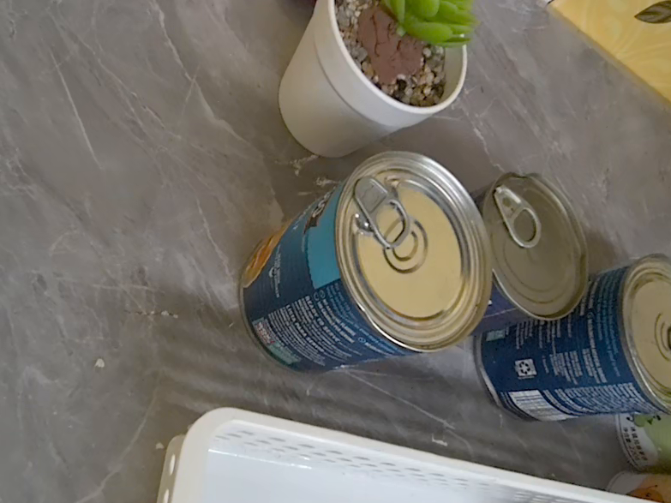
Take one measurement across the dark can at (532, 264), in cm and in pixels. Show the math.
True size ≈ 7.2 cm
Endpoints: (532, 318), (533, 176)
Apparent size = √((533 - 532)² + (318 - 176)²) = 142 px
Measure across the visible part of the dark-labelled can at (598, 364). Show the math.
True size ≈ 7.4 cm
Endpoints: (596, 277), (600, 413)
Apparent size = √((600 - 596)² + (413 - 277)²) = 136 px
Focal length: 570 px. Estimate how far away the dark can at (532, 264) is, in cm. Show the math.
Distance = focal length × true size / apparent size = 570 × 7.2 / 142 = 28.9 cm
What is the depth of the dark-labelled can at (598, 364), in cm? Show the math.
Distance = focal length × true size / apparent size = 570 × 7.4 / 136 = 31.0 cm
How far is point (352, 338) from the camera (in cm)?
25.8
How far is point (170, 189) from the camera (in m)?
0.329
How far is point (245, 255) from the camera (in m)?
0.342
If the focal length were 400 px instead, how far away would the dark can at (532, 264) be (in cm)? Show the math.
Distance = focal length × true size / apparent size = 400 × 7.2 / 142 = 20.3 cm
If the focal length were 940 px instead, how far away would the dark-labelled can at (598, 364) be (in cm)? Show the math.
Distance = focal length × true size / apparent size = 940 × 7.4 / 136 = 51.1 cm
